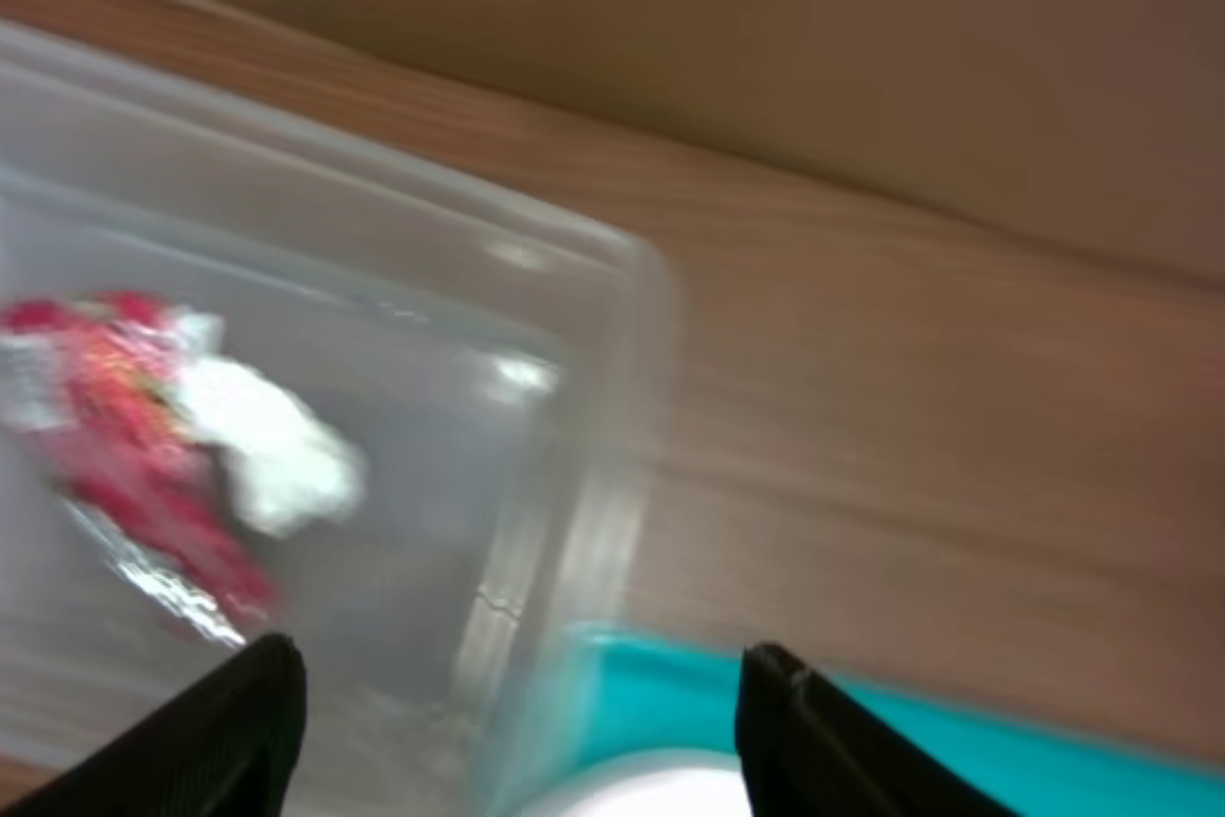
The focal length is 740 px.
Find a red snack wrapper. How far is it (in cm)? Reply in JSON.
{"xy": [96, 350], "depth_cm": 26.3}
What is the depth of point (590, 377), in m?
0.331
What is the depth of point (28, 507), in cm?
28.2
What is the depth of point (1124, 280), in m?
0.386
